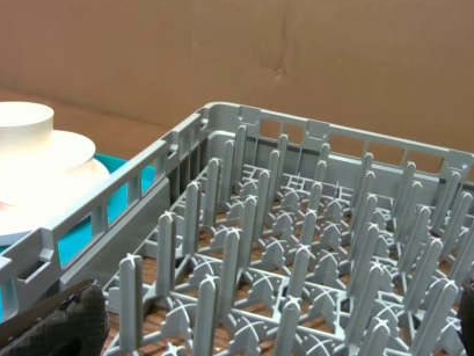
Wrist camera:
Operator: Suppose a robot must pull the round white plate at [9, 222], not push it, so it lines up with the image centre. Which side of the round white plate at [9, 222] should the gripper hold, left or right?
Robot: right
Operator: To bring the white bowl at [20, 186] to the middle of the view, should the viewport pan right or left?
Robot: left
